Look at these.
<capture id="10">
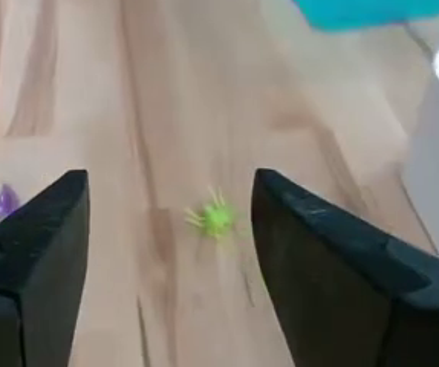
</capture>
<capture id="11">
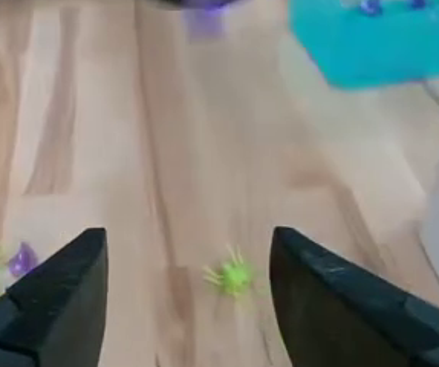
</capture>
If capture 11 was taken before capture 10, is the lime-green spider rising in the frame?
yes
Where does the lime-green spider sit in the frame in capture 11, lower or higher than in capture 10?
lower
